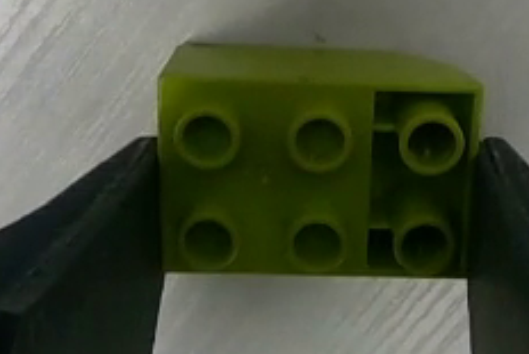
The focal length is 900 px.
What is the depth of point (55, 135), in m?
0.147
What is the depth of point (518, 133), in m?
0.147
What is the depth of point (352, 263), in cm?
13.4
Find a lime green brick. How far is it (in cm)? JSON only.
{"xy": [311, 161], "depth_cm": 12.5}
